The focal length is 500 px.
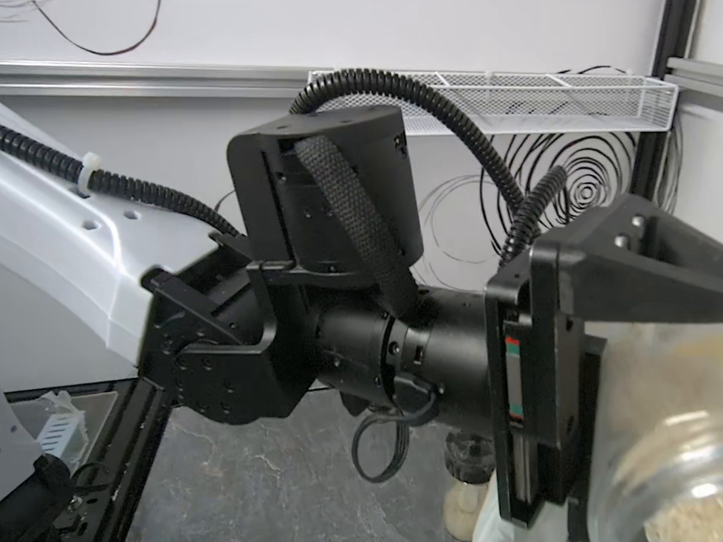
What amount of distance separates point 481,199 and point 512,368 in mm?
592

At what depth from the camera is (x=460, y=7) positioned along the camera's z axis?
0.625 meters

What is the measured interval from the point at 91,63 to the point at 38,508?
427 millimetres

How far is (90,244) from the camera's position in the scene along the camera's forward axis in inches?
9.67

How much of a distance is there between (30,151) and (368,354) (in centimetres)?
16.9

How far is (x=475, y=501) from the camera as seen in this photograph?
19.33 inches

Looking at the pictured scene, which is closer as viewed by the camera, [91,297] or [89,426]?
[91,297]

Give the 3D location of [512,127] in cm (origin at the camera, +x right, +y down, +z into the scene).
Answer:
(19.2, -16.8, 61.5)

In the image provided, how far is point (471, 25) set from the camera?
634mm

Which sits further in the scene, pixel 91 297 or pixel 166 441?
pixel 166 441

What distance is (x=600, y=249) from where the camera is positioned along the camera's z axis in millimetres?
135

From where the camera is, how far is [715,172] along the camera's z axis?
58.6cm

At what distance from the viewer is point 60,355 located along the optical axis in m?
0.796

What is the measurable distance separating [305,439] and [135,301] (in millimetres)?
465

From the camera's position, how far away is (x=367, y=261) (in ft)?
0.613

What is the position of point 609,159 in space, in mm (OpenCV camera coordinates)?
(375, -159, 705)

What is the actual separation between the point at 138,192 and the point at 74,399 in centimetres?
61.4

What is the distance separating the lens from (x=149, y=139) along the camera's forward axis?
676 millimetres

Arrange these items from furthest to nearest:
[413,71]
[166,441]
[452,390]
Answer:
[166,441]
[413,71]
[452,390]

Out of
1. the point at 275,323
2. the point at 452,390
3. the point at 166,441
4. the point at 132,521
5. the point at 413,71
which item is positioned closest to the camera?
the point at 452,390

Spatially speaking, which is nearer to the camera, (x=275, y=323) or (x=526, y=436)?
(x=526, y=436)

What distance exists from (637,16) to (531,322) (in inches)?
26.18

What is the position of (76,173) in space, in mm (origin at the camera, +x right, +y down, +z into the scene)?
(-120, -38, 259)
